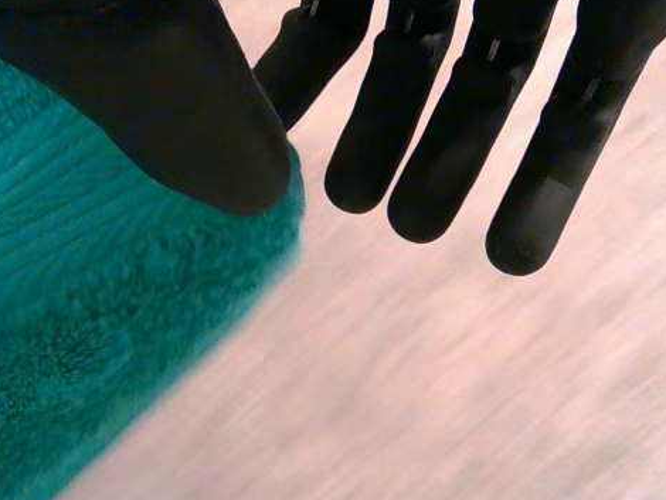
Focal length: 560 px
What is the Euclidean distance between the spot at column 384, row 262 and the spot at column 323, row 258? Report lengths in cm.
about 6.1 centimeters
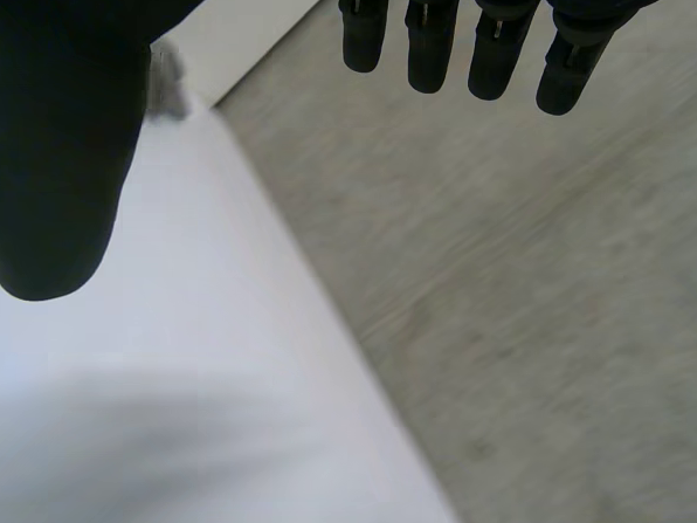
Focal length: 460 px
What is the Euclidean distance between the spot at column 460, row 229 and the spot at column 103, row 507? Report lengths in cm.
about 53.5 centimeters
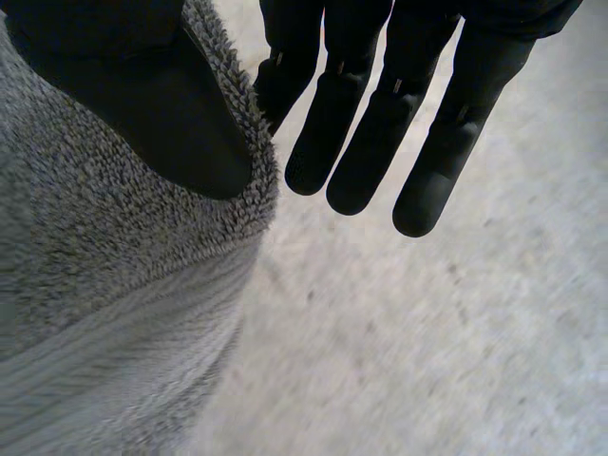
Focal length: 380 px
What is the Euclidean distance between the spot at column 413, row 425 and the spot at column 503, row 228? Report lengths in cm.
about 39.0 centimeters
